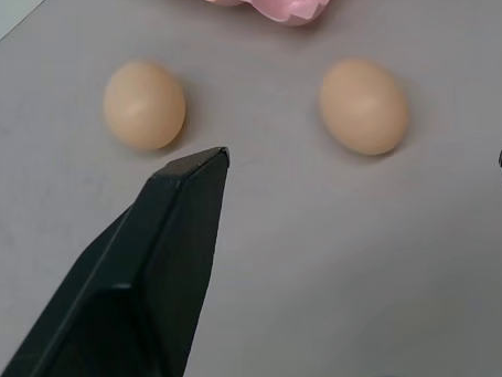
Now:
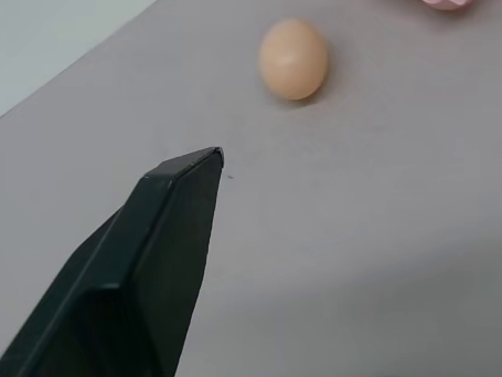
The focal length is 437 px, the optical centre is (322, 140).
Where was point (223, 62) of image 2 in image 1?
[66, 121]
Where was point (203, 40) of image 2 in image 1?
[37, 100]
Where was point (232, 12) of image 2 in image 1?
[67, 63]
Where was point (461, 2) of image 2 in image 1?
[309, 16]
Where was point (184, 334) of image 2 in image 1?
on the gripper
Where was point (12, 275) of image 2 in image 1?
out of view
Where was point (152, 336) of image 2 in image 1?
on the gripper
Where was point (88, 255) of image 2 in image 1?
on the gripper
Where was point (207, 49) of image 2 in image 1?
[45, 109]
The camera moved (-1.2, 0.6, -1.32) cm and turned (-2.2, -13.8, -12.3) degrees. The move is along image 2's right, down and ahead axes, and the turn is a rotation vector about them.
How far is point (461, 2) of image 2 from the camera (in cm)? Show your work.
In image 1: (309, 16)
Lens distortion: small
Corrected for the turn = (309, 16) rotated by (2.2, 13.8, 12.3) degrees = (445, 5)
Shift in x = 445 − 461 = -16 px
Pixels from centre = 445 − 322 = 123 px
Depth = (focal length × move right − pixels from centre × move ahead) ÷ shift = (437 × (-1.2) − 123 × (-1.32)) ÷ (-16) = (-524.4 − (-162.36)) ÷ (-16) = -362.04 ÷ (-16) = 22.6 cm
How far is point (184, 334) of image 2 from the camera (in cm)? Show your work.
In image 1: it moves with the camera, so can't triangulate
Depth ≈ 7.7 cm
